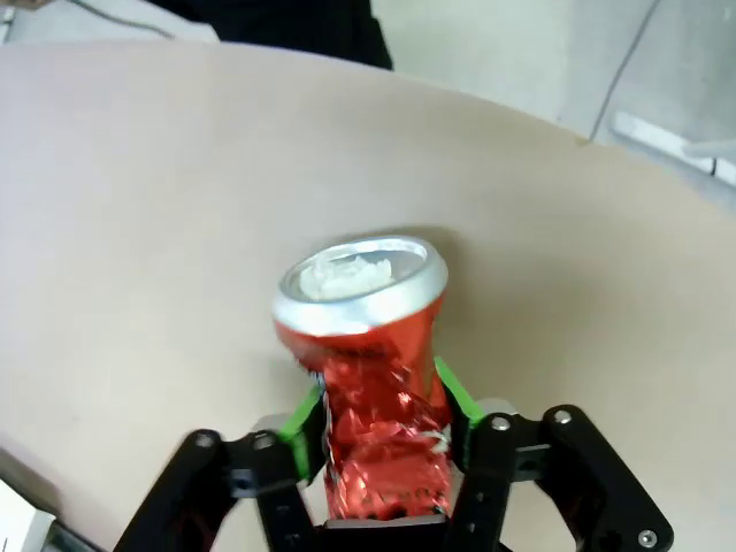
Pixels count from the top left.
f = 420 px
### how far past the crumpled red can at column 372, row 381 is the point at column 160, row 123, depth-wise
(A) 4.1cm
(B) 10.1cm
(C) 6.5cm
(A)

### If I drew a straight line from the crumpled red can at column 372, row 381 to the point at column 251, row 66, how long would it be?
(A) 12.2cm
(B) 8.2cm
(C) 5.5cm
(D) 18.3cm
(A)

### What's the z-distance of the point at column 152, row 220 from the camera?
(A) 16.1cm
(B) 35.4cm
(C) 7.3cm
(A)

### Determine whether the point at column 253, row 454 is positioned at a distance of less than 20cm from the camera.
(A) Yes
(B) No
(A)

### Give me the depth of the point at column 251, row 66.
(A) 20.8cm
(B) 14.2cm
(B)

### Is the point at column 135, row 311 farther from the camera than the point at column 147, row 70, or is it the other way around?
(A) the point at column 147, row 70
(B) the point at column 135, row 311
(B)

